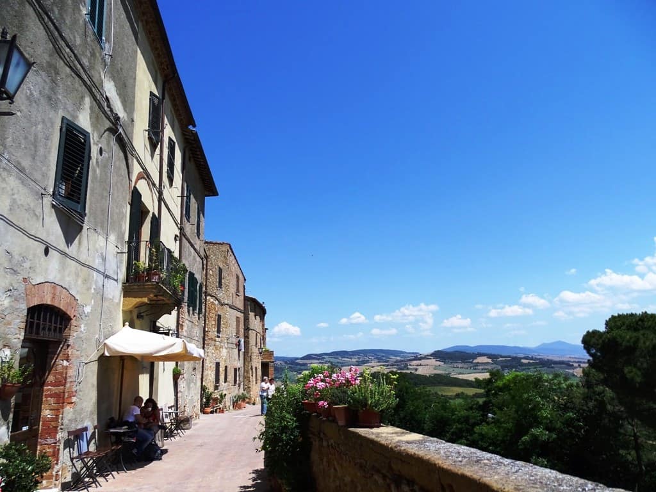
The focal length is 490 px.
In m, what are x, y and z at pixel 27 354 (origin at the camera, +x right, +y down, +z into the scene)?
(-4.10, 1.48, 6.64)

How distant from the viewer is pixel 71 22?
23.9 ft

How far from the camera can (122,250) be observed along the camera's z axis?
986cm

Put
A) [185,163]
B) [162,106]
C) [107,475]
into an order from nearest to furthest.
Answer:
1. [107,475]
2. [162,106]
3. [185,163]

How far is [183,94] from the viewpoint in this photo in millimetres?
15289

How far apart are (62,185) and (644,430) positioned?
2121 cm

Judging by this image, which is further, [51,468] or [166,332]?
[166,332]

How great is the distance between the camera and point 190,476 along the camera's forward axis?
856 cm

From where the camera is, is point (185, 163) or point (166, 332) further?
point (185, 163)

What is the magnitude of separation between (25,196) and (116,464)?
5.97m

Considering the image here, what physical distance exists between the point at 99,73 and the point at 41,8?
7.33 ft

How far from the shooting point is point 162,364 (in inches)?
551

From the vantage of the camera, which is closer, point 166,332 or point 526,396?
point 166,332

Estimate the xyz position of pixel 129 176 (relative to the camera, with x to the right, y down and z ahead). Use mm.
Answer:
(-4216, -1478, 10359)

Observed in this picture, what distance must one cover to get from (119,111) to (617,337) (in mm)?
17968

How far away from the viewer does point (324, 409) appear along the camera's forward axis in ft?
19.8

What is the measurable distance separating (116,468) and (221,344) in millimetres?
18299

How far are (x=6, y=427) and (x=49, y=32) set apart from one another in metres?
5.11

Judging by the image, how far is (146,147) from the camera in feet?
39.0

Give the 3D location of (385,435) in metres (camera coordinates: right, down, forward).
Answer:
(0.52, 1.71, 4.39)

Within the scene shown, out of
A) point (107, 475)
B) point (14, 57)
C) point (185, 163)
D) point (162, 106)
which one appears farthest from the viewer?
point (185, 163)

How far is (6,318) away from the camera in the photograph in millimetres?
5660

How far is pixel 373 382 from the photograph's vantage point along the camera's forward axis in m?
5.73
